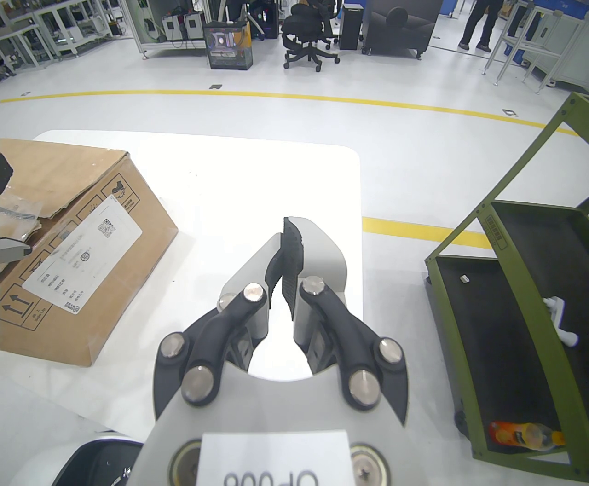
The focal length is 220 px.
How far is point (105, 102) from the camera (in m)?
2.162
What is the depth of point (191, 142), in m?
0.568
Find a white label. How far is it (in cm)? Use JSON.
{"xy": [79, 263], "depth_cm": 24.9}
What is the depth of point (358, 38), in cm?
281.9
